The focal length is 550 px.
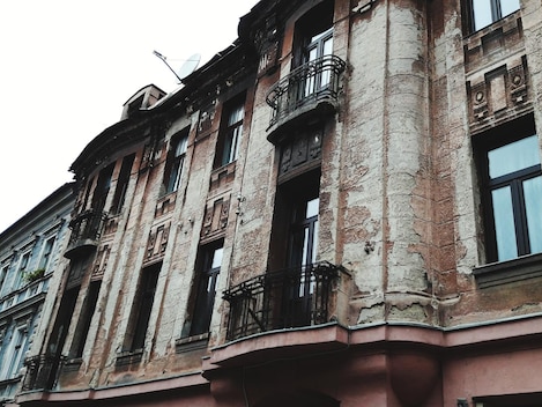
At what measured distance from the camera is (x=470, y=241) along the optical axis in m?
7.44

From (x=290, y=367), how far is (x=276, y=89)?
562cm

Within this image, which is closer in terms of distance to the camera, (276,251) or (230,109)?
(276,251)

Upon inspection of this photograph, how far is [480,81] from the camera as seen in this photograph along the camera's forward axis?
839cm

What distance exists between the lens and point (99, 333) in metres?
13.6

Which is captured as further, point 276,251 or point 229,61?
point 229,61

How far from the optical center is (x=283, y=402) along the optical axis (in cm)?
840

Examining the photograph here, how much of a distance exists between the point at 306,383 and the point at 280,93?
5764 millimetres

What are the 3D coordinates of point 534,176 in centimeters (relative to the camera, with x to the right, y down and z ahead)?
(360, -37, 743)

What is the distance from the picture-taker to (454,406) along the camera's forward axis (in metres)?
6.69

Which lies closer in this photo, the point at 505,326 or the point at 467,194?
the point at 505,326

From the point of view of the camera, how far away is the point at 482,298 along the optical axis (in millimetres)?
6987

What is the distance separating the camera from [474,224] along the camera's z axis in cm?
748

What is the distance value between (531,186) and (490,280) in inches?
57.8

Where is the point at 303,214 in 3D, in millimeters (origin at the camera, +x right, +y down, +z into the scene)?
(607, 205, 10277)

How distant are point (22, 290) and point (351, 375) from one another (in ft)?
58.1

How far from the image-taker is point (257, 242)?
10.1m

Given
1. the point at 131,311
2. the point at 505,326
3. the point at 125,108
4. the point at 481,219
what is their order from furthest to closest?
the point at 125,108, the point at 131,311, the point at 481,219, the point at 505,326

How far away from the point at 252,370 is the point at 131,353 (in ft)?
15.1

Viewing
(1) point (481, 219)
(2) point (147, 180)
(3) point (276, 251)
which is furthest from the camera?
(2) point (147, 180)

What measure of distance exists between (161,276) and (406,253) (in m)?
6.87

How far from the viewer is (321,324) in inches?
298

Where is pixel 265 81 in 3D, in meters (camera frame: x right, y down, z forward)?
(-0.13, -2.80, 12.61)
